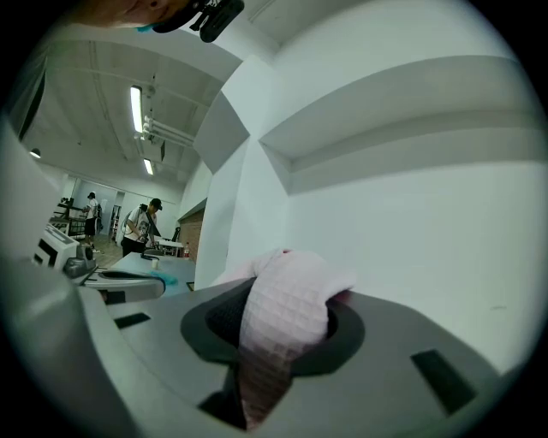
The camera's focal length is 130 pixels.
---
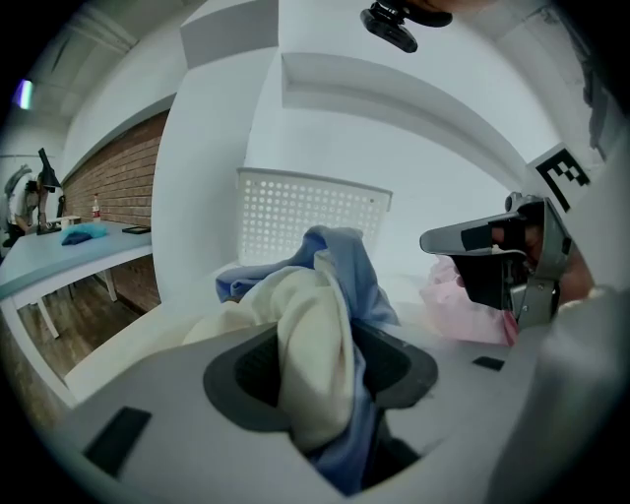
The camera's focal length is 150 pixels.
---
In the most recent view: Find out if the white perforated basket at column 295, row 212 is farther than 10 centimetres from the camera Yes.
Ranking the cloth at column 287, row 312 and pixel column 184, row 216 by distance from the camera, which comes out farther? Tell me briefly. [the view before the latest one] Looks like pixel column 184, row 216.
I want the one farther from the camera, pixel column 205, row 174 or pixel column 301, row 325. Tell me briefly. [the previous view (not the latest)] It's pixel column 205, row 174.
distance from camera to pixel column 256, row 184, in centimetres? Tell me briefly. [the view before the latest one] About 37.1 centimetres from the camera.
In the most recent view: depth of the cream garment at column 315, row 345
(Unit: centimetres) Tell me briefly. I'd say 8.4 centimetres.
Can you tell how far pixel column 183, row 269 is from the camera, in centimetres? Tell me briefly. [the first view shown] Approximately 107.7 centimetres.
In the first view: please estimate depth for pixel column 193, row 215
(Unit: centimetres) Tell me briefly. Roughly 201.1 centimetres from the viewpoint.
